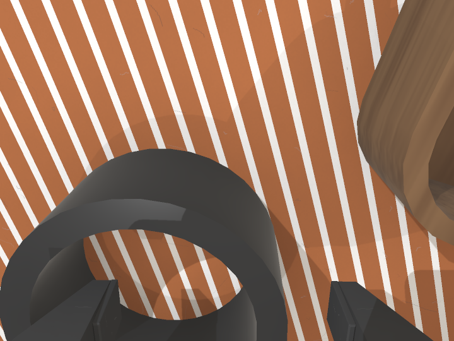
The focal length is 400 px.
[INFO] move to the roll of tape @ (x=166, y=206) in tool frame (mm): 17 left, 42 up and 11 back
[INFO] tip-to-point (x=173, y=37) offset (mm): 18 left, 87 up and 37 forward
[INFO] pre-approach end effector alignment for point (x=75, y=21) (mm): 54 left and 92 up
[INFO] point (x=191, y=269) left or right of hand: left
